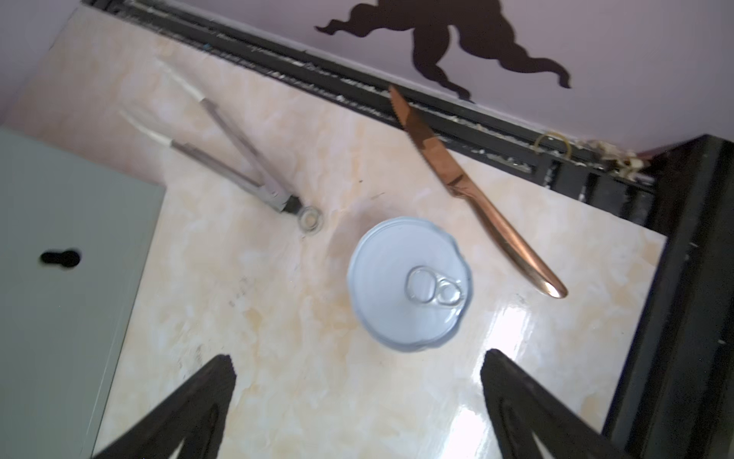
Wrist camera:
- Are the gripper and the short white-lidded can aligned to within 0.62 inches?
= No
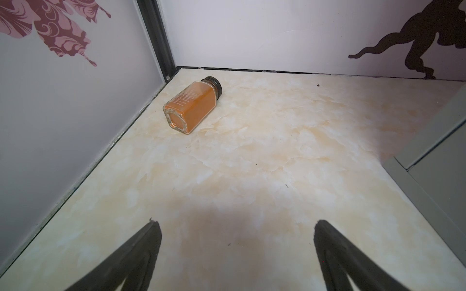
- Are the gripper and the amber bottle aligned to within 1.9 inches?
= No
